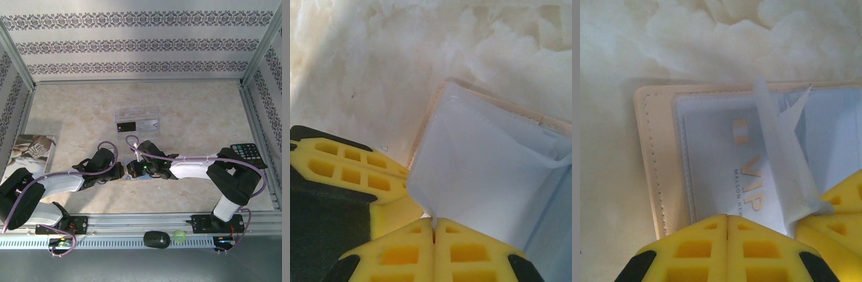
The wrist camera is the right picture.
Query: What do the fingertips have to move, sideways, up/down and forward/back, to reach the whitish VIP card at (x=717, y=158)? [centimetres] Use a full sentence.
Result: The hand-frame displacement from the fingertips to the whitish VIP card at (x=717, y=158) is 0.4 centimetres to the left, 1.9 centimetres up and 2.3 centimetres forward.
